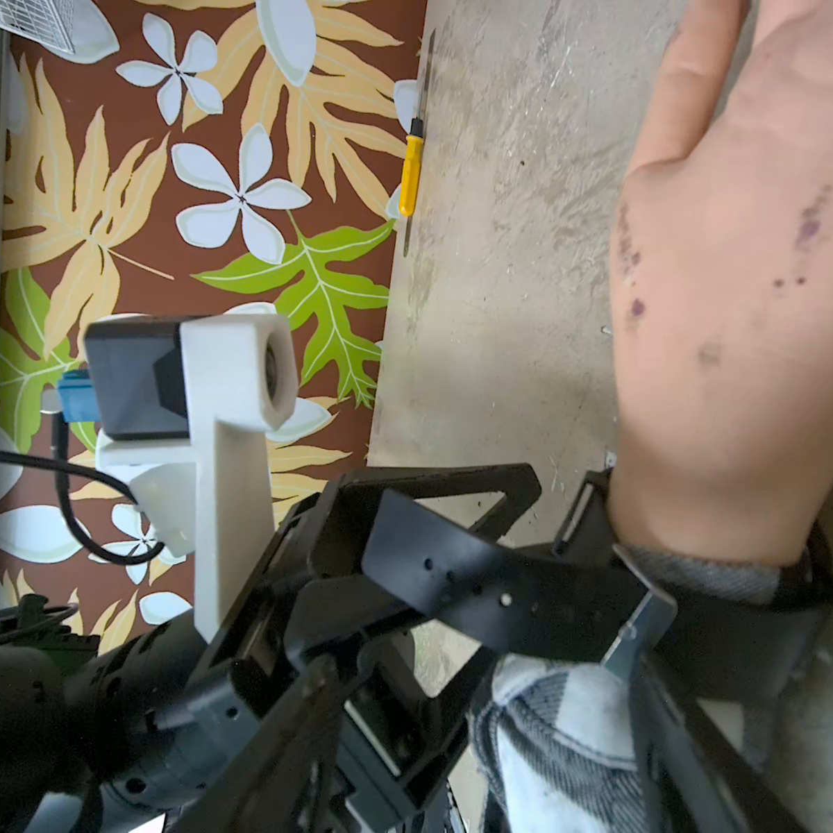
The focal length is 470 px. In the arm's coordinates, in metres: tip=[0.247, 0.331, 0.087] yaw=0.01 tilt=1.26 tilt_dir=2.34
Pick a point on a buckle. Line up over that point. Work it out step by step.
Buckle: pixel (641, 627)
Where the gripper would land: (559, 674)
Gap right in the image ~ 0.019 m
Gap up in the image ~ 0.011 m
Image right, in the arm's axes = (cos(yaw), sin(yaw)) = (cos(0.01), sin(0.01)) = (1.000, 0.010)
Image up, in the arm's axes = (-sin(yaw), cos(yaw)) = (-0.010, 1.000)
Move = gap right * image right + gap up * image up = 0.019 * (1.000, 0.010) + 0.011 * (-0.010, 1.000) = (0.019, 0.011) m
Goal = tip + move = (0.247, 0.331) + (0.019, 0.011) = (0.266, 0.342) m
Distance to move = sqrt(0.019**2 + 0.011**2) = 0.022 m
Lined up already (within 0.02 m)? 0.022 >= 0.02, so no
